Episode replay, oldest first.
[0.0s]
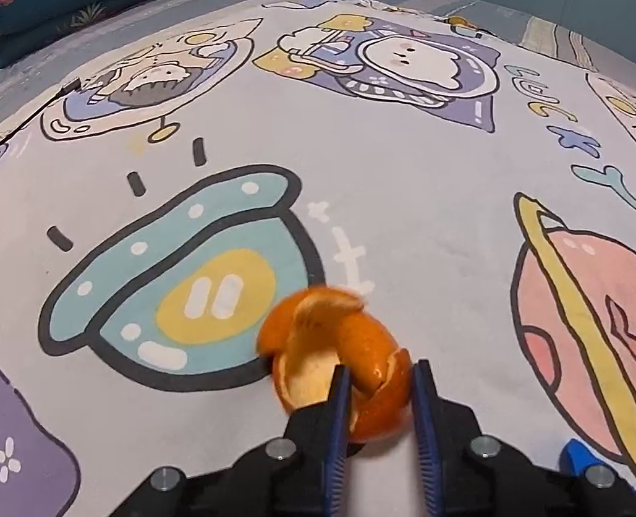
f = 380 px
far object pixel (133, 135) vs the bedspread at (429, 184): pixel (133, 135)
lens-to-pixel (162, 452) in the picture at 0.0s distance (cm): 12.3
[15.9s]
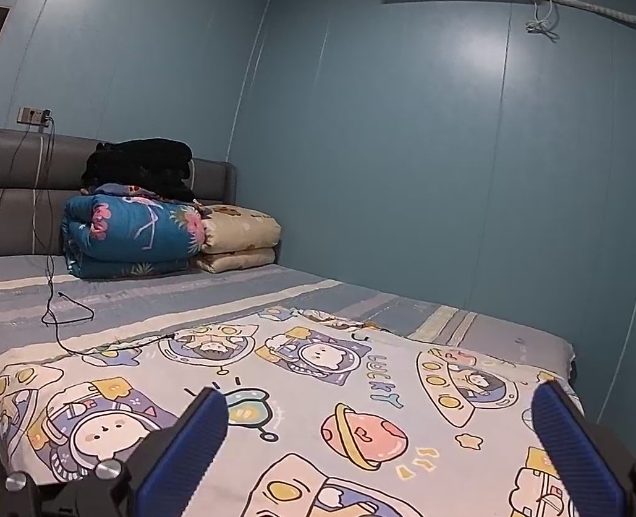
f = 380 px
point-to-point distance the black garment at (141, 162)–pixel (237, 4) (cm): 166.2
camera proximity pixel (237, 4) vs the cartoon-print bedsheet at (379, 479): cartoon-print bedsheet at (379, 479)
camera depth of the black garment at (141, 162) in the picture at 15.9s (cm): 159.5
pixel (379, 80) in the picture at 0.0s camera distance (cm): 32.3
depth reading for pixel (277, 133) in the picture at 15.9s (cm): 248.3
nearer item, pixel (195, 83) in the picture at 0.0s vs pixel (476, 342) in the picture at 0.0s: pixel (476, 342) in the picture at 0.0s
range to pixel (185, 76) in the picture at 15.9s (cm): 225.9
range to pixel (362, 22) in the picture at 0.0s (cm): 45.8
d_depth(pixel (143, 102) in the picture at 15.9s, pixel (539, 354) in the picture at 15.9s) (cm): 86.9
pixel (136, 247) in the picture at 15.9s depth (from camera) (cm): 148.7
